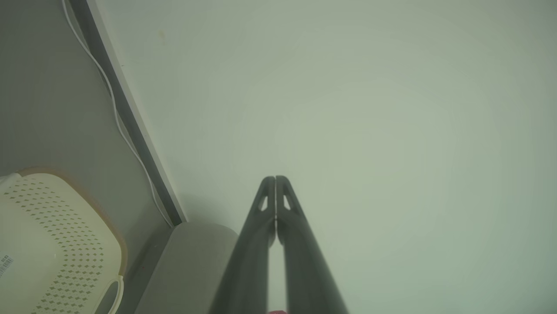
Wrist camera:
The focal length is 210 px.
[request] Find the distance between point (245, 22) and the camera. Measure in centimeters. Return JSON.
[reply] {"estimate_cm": 51.3}
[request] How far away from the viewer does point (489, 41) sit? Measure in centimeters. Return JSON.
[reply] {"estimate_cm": 49.7}
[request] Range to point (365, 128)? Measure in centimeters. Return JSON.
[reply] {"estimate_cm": 64.9}
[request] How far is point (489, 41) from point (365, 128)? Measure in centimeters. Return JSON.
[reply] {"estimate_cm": 36.1}
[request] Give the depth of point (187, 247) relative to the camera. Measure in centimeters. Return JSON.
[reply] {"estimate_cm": 67.0}
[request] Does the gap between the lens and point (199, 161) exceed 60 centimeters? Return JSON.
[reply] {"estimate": true}
